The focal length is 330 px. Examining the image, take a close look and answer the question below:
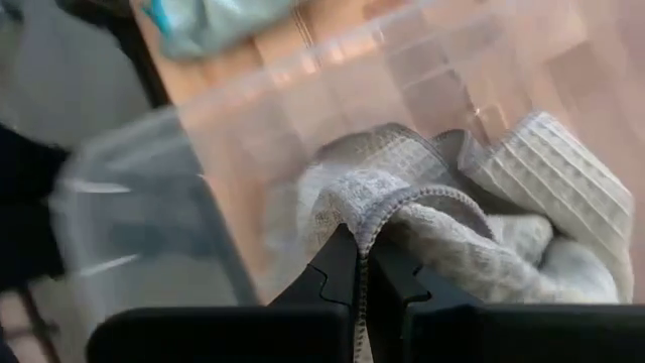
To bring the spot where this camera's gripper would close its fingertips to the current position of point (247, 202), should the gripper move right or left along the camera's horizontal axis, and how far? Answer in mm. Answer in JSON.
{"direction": "left", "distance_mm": 83}

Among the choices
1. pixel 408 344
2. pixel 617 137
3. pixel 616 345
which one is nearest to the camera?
pixel 616 345

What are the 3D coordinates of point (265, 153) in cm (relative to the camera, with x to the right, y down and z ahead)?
(-5.5, -2.5, 28.3)

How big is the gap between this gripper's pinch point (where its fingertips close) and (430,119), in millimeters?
173

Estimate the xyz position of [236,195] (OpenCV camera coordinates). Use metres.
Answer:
(-0.083, 0.011, 0.291)

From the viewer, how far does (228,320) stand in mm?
34

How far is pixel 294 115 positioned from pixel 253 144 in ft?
0.147

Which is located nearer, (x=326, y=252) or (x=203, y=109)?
(x=326, y=252)

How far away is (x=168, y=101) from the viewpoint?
0.300 meters

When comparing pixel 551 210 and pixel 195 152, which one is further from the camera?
pixel 195 152

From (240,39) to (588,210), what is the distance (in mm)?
271

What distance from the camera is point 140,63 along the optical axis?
29.7 cm

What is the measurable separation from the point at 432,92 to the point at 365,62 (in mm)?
58

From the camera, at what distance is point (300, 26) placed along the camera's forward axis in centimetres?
26.9

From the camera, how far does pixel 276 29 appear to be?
274 millimetres

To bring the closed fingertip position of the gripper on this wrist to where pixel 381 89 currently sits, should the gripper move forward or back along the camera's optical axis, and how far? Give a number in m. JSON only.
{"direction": "forward", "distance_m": 0.151}

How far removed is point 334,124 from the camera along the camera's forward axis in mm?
269

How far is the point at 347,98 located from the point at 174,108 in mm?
159

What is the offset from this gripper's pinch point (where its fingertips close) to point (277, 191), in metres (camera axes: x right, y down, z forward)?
(-0.055, -0.011, 0.170)

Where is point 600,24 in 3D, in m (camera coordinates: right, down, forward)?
(0.189, -0.110, 0.227)

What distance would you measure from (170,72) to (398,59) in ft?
0.667

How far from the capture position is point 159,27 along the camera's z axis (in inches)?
10.26

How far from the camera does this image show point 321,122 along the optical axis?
27.1cm

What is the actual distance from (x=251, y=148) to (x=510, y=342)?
26.9 centimetres

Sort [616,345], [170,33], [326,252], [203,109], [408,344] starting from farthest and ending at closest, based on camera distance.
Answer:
[203,109]
[170,33]
[326,252]
[408,344]
[616,345]

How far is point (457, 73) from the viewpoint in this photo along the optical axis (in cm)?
24.8

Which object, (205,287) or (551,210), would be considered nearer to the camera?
(551,210)
